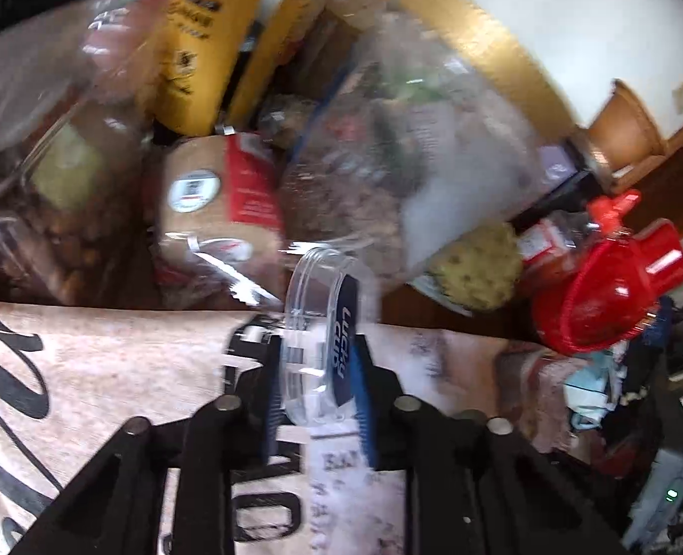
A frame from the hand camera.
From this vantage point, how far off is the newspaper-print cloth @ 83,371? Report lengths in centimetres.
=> 8.4 centimeters
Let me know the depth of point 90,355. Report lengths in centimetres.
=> 8.4 centimeters
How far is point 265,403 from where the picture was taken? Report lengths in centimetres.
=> 7.9 centimeters
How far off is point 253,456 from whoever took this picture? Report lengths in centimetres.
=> 6.3 centimeters
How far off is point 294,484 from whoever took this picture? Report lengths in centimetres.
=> 12.5 centimeters
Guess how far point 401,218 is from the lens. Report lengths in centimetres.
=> 11.1 centimeters
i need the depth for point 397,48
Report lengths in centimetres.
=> 7.3 centimeters
